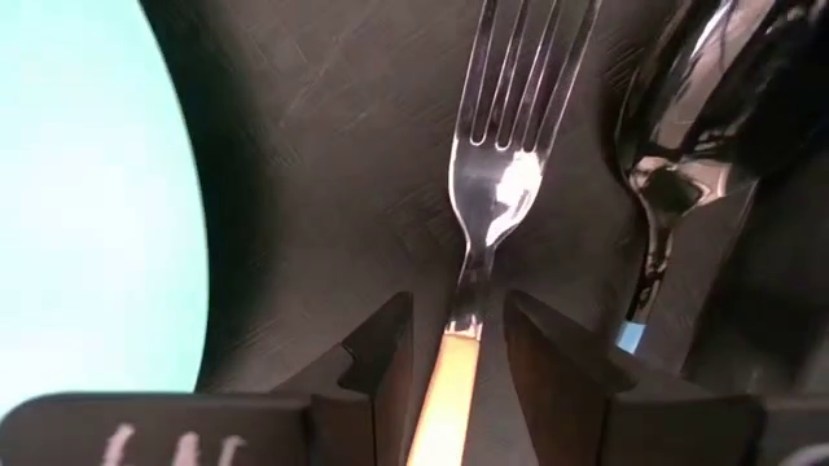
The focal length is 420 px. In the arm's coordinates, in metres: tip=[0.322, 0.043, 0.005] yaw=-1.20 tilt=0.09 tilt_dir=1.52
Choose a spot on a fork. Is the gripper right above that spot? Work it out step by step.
Fork: pixel (499, 181)
Going straight down, the gripper lands at: (456, 306)
Offset right in the picture ≈ 0.010 m
Offset up in the picture ≈ 0.033 m
Picture right, in the arm's axes = (cos(yaw), sin(yaw)) = (cos(-1.20), sin(-1.20)) = (0.362, -0.932)
Picture up, in the arm's axes = (-sin(yaw), cos(yaw)) = (0.932, 0.362)
Move = offset right × picture right + offset up × picture up = 0.010 × (0.362, -0.932) + 0.033 × (0.932, 0.362) = (0.034, 0.003) m
Target = tip + move = (0.322, 0.043) + (0.034, 0.003) = (0.356, 0.046) m
Distance to move = √(0.034² + 0.003²) = 0.034 m
Lined up (within 0.02 m)? 0.034 ≥ 0.02, so no
